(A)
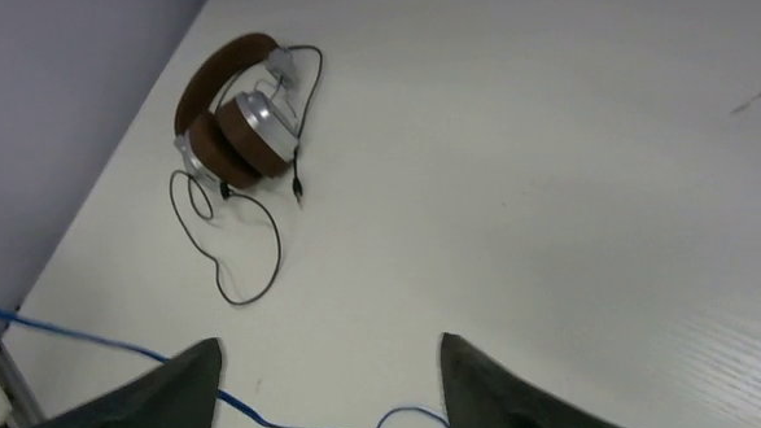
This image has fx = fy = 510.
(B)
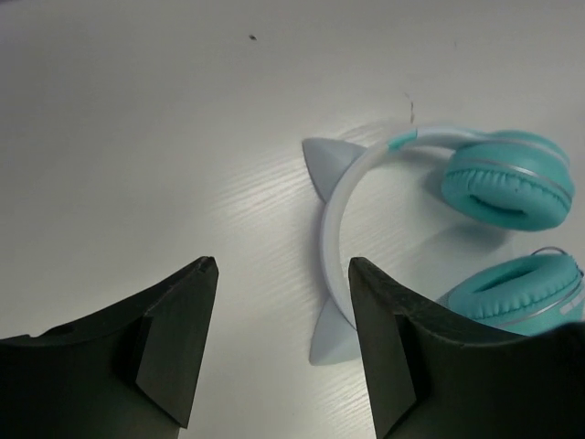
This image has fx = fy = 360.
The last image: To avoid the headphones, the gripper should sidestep left.
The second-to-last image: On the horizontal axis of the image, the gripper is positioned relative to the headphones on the right.
